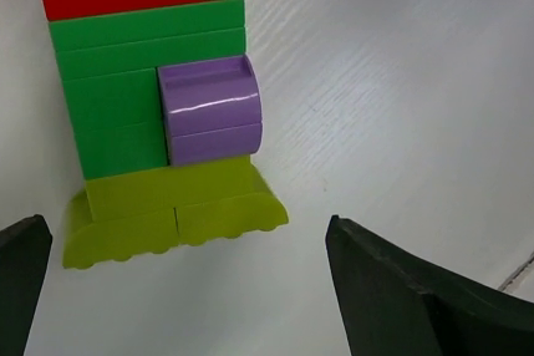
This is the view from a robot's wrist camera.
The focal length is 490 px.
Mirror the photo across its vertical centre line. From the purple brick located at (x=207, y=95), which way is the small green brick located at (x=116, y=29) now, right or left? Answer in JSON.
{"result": "right"}
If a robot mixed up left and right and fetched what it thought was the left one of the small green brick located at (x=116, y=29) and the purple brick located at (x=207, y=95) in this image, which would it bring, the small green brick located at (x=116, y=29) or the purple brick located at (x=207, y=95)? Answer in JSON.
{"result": "the purple brick"}
